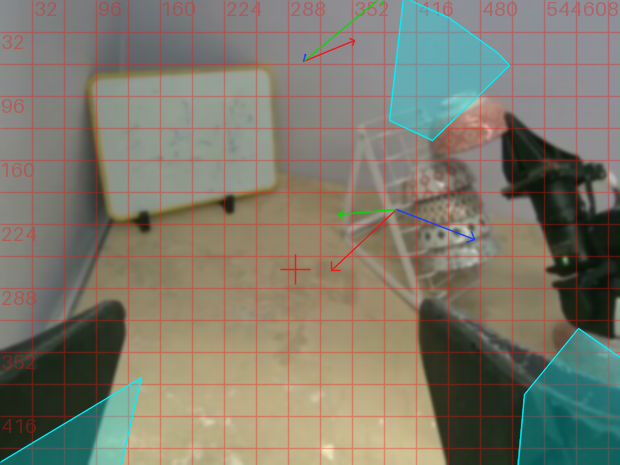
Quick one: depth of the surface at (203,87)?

0.766m

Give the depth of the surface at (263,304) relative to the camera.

0.724m

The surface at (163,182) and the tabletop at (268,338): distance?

0.293m

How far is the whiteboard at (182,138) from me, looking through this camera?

0.766m

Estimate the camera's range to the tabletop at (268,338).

0.683m

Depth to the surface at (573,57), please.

0.808m

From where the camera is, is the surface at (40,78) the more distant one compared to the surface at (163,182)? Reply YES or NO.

NO

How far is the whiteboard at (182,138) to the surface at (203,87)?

0.086m

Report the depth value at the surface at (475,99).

0.651m

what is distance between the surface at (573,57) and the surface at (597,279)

0.419m

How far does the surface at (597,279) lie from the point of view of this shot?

0.581m

